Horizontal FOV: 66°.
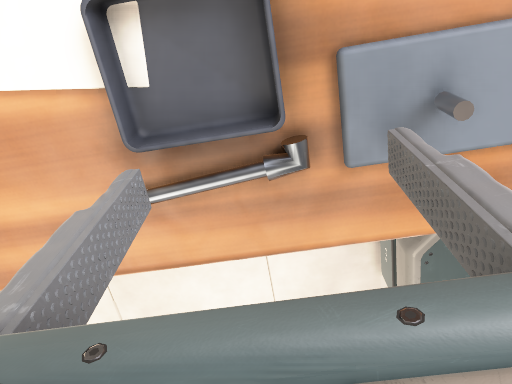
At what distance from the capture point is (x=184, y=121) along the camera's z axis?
229mm

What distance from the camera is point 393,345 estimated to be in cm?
6.4

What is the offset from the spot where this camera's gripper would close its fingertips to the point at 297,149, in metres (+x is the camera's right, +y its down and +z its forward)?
(0.019, -0.013, 0.015)

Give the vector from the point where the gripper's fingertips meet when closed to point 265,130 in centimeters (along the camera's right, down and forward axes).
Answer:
(0.1, -2.2, 0.3)

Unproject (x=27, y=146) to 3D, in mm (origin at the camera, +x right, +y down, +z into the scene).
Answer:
(-140, -28, 241)

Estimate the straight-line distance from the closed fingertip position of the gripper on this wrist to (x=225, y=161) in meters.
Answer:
0.043

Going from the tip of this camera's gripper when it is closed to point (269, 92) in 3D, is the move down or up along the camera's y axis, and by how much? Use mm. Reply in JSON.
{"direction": "up", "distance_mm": 45}

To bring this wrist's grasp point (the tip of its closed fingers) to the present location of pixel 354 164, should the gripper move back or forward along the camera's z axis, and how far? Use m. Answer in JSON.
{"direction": "forward", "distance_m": 0.027}

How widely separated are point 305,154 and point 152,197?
9.7cm

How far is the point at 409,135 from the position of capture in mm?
183

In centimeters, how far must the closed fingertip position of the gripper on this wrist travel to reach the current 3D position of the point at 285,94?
5.0

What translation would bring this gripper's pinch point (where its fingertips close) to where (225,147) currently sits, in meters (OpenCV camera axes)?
(-0.023, -0.016, 0.032)

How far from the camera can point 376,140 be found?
228 millimetres

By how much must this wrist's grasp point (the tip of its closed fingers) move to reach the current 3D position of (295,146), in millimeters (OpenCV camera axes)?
(18, -14, 14)

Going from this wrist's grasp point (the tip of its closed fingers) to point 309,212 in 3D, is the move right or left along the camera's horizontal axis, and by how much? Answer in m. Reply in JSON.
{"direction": "right", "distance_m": 0.031}

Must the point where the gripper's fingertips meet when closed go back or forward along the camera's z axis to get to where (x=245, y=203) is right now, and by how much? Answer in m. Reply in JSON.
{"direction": "forward", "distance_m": 0.048}

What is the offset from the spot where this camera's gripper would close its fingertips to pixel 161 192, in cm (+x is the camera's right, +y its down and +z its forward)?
(-6.2, 1.2, 3.4)

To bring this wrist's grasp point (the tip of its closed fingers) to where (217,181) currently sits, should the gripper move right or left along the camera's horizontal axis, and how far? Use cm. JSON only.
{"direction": "left", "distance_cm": 2.7}
